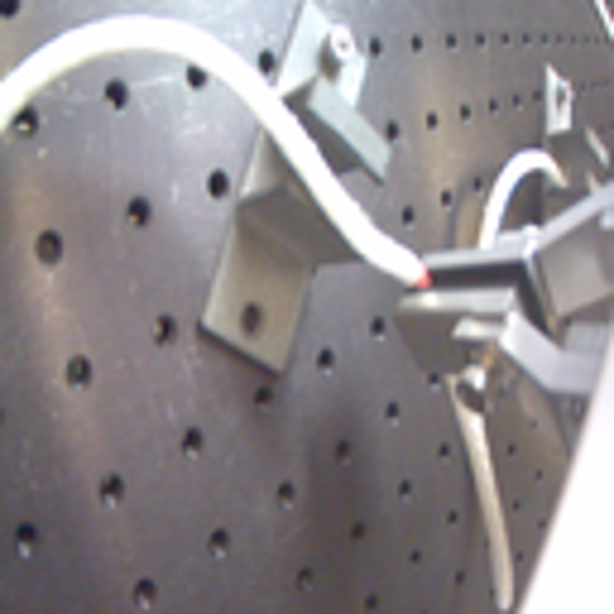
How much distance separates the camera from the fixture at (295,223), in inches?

5.2 inches or so.

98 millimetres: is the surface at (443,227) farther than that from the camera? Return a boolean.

true

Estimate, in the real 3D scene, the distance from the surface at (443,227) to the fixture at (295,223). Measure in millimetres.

Straight line: 86 millimetres.

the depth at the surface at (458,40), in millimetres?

Its depth is about 204 millimetres.

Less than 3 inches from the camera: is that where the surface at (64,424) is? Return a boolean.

false

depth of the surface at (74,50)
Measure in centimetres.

It's 9.2 centimetres away.

